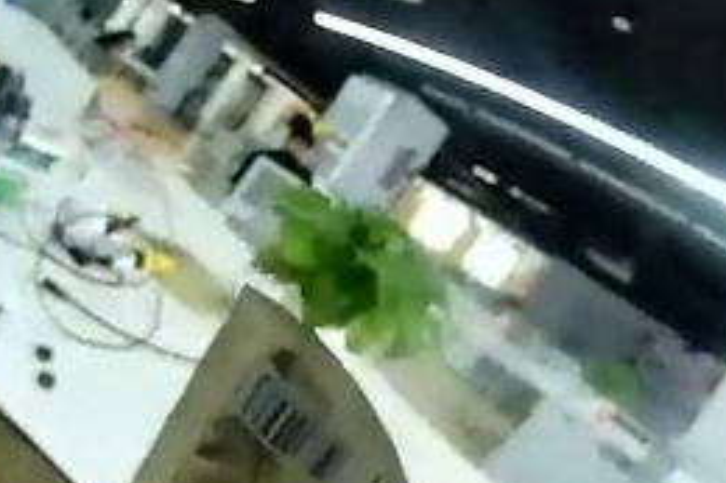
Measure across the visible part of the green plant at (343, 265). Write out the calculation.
Actual size ≈ 30.8 cm
Opposite edges: (282, 229), (438, 322)
Size in the image = √((438 − 282)² + (322 − 229)²) = 182 px
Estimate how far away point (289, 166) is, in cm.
346.6
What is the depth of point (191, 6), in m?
5.332
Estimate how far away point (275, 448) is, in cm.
12.1
